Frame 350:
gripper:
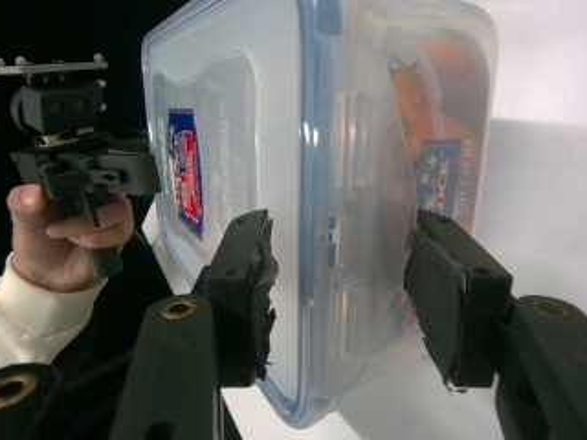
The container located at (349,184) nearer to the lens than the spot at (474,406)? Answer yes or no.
Yes
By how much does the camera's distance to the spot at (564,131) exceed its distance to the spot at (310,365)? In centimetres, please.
4.4 centimeters
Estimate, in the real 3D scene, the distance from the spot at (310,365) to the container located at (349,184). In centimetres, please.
4.1 centimeters
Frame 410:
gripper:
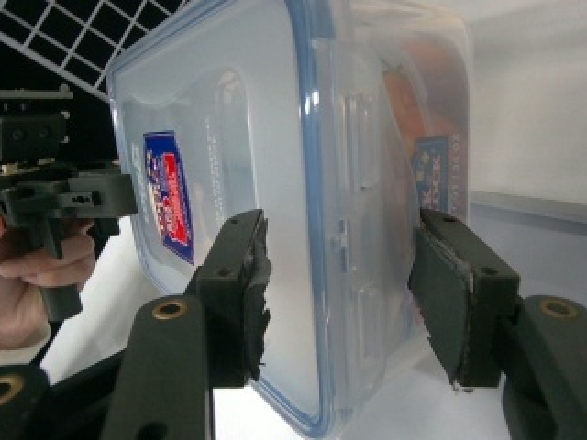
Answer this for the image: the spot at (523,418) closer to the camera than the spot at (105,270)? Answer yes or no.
Yes
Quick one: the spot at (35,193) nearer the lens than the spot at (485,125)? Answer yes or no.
No
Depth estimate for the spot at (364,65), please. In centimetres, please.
8.1 centimeters
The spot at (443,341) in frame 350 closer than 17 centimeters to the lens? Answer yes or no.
Yes
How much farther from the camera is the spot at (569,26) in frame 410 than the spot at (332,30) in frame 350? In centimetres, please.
7.2 centimeters
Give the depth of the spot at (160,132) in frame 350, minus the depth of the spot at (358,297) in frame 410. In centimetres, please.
15.8 centimeters
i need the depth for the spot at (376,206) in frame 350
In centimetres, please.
8.7 centimeters
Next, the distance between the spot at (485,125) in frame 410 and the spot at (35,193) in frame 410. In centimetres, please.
24.6 centimeters
